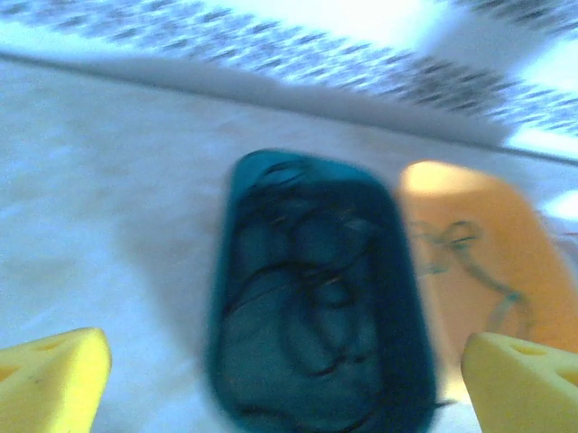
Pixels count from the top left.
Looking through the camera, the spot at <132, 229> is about 0.327 m away.
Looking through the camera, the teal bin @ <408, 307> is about 0.289 m away.
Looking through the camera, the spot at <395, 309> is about 0.305 m away.
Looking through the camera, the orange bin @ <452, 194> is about 0.424 m away.
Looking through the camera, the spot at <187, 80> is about 0.473 m away.
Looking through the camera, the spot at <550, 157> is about 0.613 m away.
